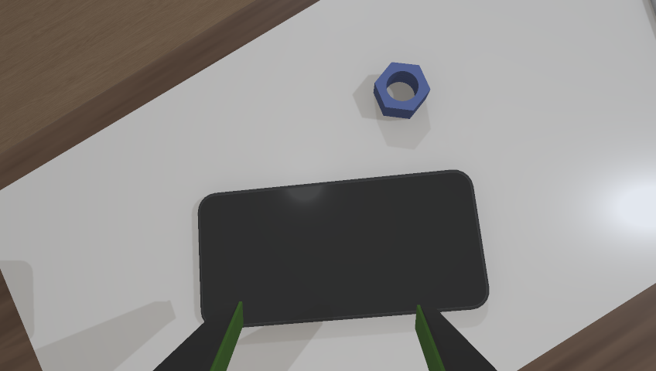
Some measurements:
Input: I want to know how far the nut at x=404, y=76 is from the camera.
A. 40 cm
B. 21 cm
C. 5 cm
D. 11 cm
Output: B
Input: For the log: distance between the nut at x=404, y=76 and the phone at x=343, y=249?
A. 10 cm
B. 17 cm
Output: A
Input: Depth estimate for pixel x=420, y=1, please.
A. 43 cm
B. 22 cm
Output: B
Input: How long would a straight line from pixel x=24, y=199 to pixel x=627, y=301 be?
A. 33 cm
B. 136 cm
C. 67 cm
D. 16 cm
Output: A
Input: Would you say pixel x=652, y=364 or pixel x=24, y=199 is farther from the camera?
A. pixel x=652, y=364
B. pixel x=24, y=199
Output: B
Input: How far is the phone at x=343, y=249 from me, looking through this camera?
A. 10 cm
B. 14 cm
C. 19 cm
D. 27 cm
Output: C
